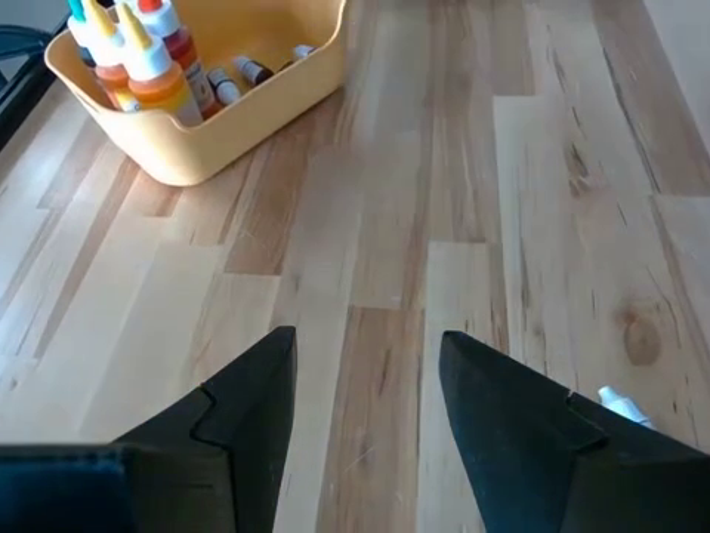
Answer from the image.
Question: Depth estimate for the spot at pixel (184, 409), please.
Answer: ~2.6 in

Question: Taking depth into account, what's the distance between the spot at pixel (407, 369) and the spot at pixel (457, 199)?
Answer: ~4.9 in

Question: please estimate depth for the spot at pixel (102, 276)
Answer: ~12.1 in

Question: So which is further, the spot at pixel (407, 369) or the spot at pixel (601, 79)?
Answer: the spot at pixel (601, 79)

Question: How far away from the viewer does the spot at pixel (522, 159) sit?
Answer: ~13.2 in

